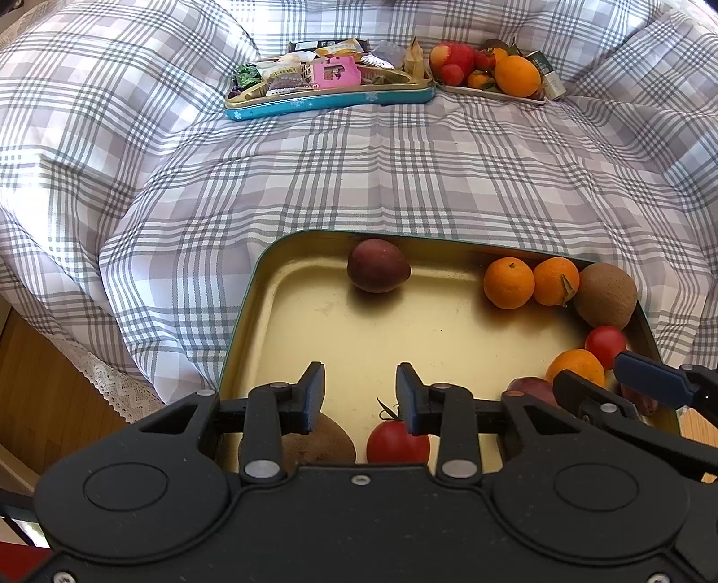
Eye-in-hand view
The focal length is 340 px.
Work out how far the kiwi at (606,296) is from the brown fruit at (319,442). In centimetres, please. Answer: 22.7 centimetres.
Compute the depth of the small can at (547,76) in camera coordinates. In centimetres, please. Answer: 42.2 centimetres.
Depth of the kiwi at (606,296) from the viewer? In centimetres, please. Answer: 20.9 centimetres.
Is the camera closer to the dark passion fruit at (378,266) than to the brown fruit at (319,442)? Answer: No.
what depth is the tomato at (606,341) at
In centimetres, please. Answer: 19.6 centimetres.
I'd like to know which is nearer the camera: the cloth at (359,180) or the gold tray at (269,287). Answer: The gold tray.
